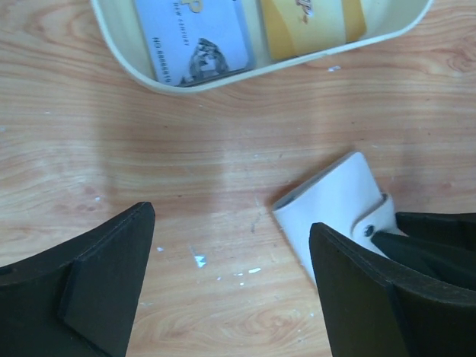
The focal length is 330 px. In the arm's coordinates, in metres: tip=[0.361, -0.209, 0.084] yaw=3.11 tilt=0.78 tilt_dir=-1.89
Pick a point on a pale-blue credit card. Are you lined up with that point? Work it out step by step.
Pale-blue credit card: pixel (196, 33)
Where the gripper would land, going straight down: (199, 199)
Offset right in the image ≈ -0.005 m
Offset up in the image ≈ 0.099 m
Image right, in the arm's axes = (cos(yaw), sin(yaw)) = (cos(3.11), sin(3.11)) = (-1.000, 0.032)
Image up, in the arm's axes = (-sin(yaw), cos(yaw)) = (-0.032, -1.000)
Move = offset right × image right + offset up × image up = -0.005 × (-1.000, 0.032) + 0.099 × (-0.032, -1.000) = (0.002, -0.099) m
New position = tip + move = (0.361, -0.209) + (0.002, -0.099) = (0.363, -0.308) m
Length of the move = √(0.002² + (-0.099)²) = 0.099 m
Lined up (within 0.02 m)? 0.099 ≥ 0.02, so no
